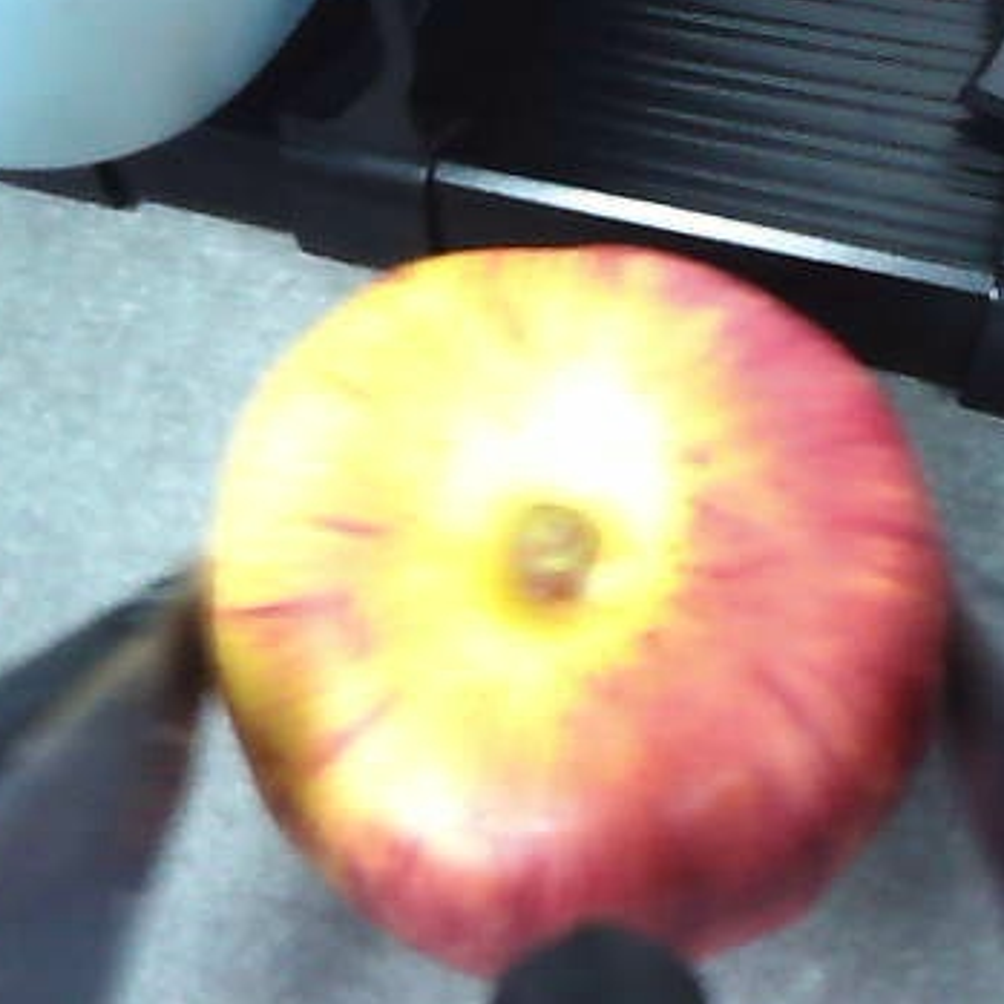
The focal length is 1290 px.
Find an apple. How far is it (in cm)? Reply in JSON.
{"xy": [576, 599], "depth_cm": 10.7}
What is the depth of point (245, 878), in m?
0.157
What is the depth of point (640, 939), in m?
0.076
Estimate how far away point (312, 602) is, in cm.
10.8
